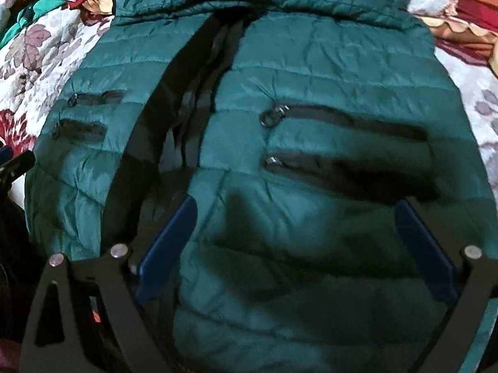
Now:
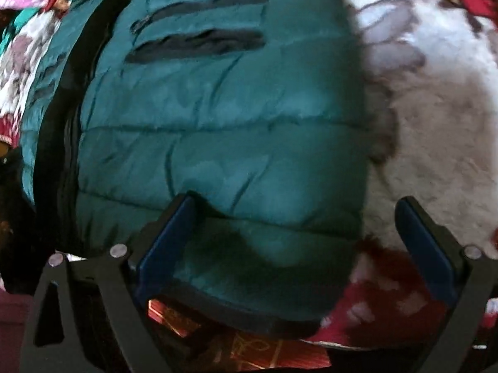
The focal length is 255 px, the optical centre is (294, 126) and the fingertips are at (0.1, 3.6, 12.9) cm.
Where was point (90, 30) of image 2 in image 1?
[171, 82]
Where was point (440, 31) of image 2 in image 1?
out of view
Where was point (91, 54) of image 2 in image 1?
[170, 115]
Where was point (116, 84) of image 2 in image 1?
[266, 204]
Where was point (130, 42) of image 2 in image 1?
[262, 137]
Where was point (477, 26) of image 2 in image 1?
out of view
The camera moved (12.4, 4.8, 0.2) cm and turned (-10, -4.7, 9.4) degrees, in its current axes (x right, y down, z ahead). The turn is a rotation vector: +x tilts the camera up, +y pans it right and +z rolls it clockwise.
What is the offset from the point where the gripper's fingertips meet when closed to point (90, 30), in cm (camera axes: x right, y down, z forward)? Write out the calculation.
In image 1: (171, 82)
Lens distortion: too large to triangulate
Depth: about 19.2 cm
Right of the camera: about -21.8 cm
Down from the camera: about -10.3 cm
Offset = (right, down, depth) - fingertips = (-21.8, -10.3, 19.2) - (0.1, 3.6, 12.9) = (-21.9, -13.9, 6.3) cm
Would the fingertips close on that exact spot? no
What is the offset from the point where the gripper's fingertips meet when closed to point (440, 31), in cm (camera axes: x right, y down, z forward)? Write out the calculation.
In image 1: out of view, so can't triangulate
Depth: about 14.9 cm
Right of the camera: about 10.3 cm
Down from the camera: about -6.7 cm
Offset = (right, down, depth) - fingertips = (10.3, -6.7, 14.9) - (0.1, 3.6, 12.9) = (10.2, -10.3, 2.0) cm
Would the fingertips close on that exact spot? no
